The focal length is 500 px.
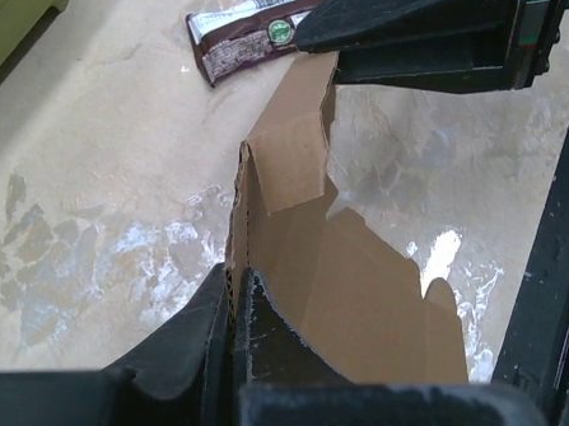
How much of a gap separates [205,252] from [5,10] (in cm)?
20.5

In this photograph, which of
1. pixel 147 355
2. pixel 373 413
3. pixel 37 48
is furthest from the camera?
pixel 37 48

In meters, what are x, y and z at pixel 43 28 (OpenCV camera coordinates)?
(-0.185, -0.141, 0.366)

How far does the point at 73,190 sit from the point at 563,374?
1.090ft

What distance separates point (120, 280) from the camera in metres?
0.315

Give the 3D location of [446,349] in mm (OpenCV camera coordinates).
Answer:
(97, 82, 306)

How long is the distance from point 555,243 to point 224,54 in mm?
256

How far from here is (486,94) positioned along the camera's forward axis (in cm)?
36.0

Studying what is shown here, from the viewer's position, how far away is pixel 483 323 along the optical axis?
0.314 meters

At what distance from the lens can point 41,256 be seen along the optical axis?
0.317 meters

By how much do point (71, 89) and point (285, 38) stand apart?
0.524ft

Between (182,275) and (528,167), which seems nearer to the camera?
(182,275)

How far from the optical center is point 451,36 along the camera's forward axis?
20.6 cm

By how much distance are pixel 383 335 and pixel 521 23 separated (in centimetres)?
18.1

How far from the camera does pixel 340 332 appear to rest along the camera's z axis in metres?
0.268

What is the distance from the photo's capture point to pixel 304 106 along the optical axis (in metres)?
0.158

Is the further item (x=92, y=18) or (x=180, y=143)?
(x=92, y=18)

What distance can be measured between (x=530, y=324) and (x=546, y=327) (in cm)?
1.0

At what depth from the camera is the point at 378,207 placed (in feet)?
1.095

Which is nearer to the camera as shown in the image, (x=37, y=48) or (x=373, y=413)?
(x=373, y=413)

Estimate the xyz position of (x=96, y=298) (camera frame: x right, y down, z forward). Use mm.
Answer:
(-119, 54, 311)

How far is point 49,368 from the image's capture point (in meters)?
0.299

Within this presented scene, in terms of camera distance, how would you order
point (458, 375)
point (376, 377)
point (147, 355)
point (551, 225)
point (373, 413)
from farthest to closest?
point (551, 225) > point (458, 375) > point (376, 377) > point (147, 355) > point (373, 413)
